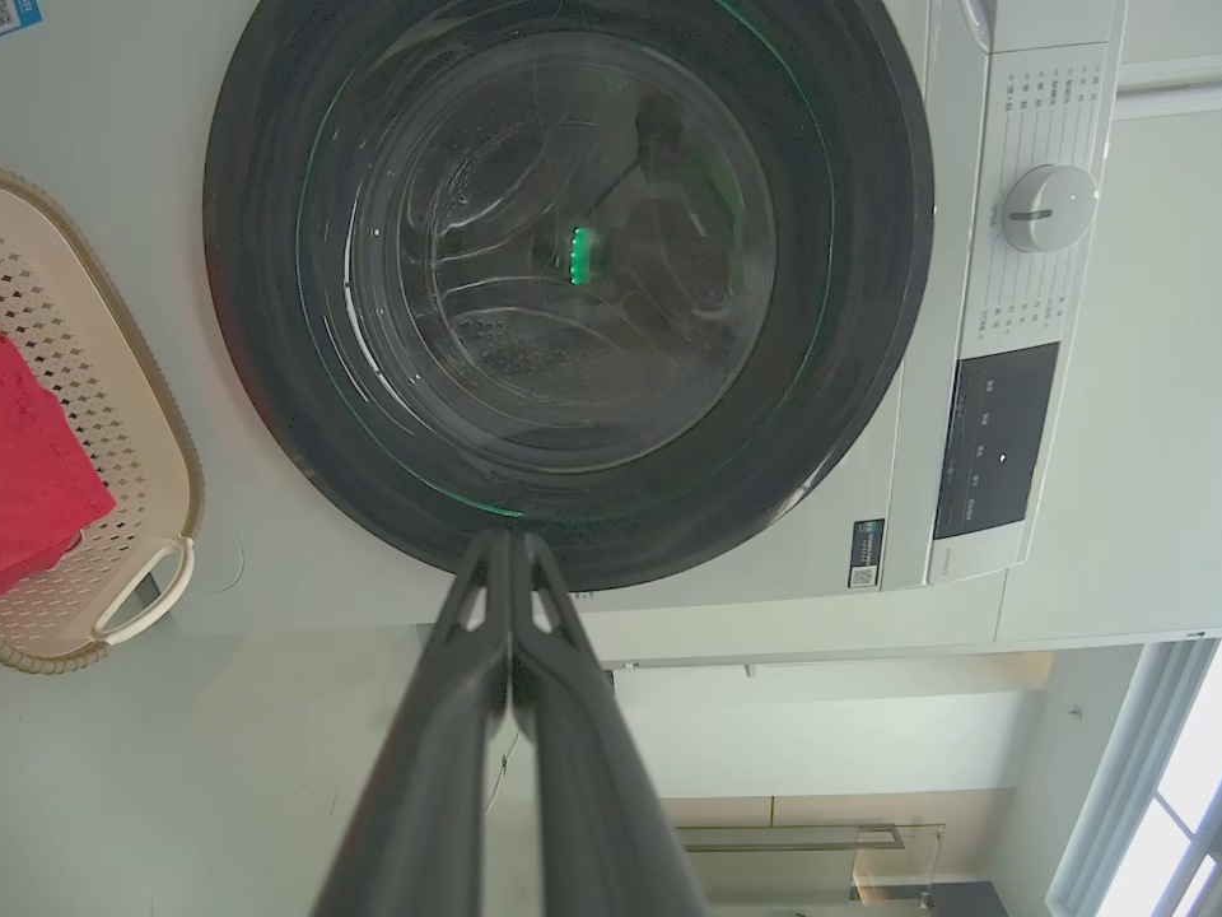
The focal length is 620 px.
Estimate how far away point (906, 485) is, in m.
0.498
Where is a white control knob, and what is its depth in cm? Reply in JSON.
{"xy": [1052, 206], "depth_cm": 40.7}
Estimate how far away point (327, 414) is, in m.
0.452
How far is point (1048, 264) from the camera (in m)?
0.436
